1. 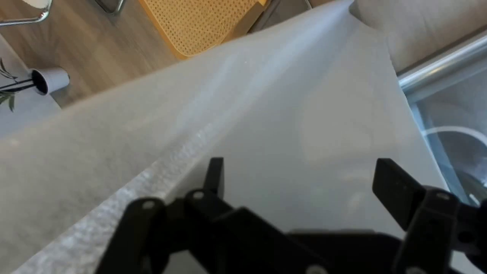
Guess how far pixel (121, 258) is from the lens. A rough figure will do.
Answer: About 82 millimetres.
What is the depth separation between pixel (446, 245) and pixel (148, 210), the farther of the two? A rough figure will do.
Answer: About 22 millimetres.
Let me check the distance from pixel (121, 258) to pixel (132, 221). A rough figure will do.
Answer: About 17 millimetres.
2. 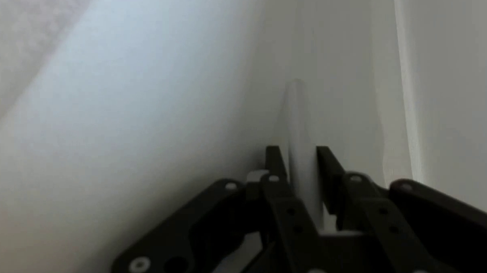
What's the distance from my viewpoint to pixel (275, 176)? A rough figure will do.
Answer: About 130 millimetres.
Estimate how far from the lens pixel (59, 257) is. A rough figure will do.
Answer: About 95 millimetres.
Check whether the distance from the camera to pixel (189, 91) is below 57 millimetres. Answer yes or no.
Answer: No.
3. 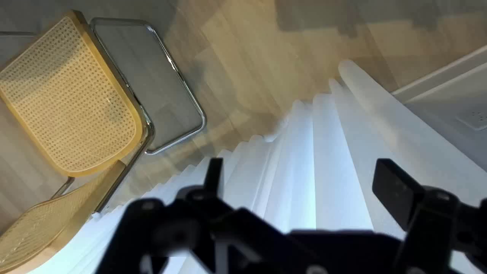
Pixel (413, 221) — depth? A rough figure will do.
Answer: About 93 millimetres.
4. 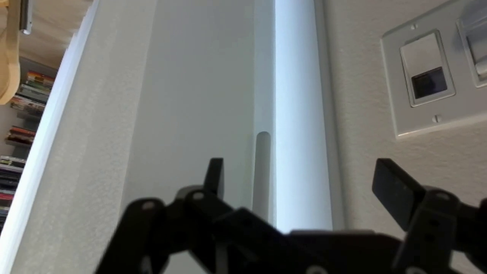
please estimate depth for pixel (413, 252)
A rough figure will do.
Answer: About 76 millimetres.
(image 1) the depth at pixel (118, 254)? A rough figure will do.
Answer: About 84 millimetres.
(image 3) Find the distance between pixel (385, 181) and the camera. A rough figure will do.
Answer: About 147 millimetres.
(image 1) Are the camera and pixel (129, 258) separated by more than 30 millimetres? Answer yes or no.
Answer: Yes.
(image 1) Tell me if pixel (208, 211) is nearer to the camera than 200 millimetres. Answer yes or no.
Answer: Yes.
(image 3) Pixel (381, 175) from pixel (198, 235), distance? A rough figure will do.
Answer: About 102 millimetres.
